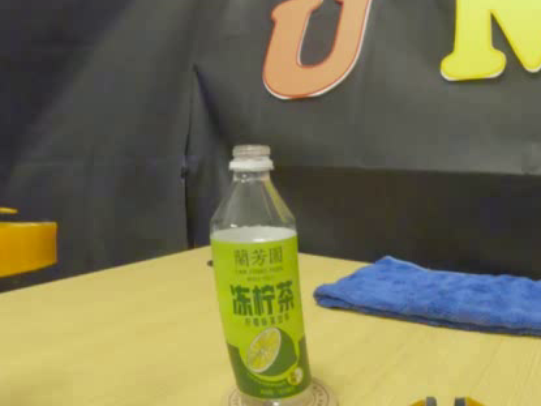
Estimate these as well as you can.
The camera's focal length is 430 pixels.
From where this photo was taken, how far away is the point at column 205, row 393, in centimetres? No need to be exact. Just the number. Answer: 32
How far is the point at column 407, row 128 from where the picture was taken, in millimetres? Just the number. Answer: 657
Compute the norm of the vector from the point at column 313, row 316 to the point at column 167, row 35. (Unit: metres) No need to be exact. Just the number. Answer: 0.88
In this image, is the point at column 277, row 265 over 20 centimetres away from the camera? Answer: Yes.
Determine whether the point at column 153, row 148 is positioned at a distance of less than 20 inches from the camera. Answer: No.
